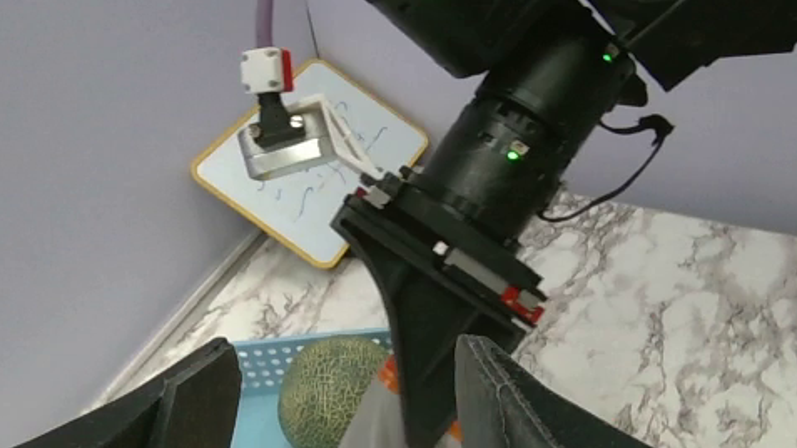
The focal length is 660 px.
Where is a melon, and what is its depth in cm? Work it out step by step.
Pixel: (331, 390)
Edge pixels: (292, 444), (352, 334)
Apparent size = sqrt((352 - 292)**2 + (444 - 334)**2) = 125 px
True size ~ 10.8 cm
Distance = focal length * true size / apparent size = 660 * 10.8 / 125 = 57.0 cm
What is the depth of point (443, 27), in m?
0.266
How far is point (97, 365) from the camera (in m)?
0.739
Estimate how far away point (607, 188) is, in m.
0.871
